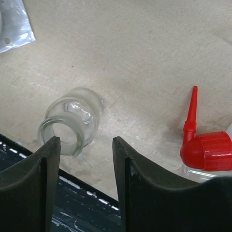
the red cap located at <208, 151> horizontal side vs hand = right
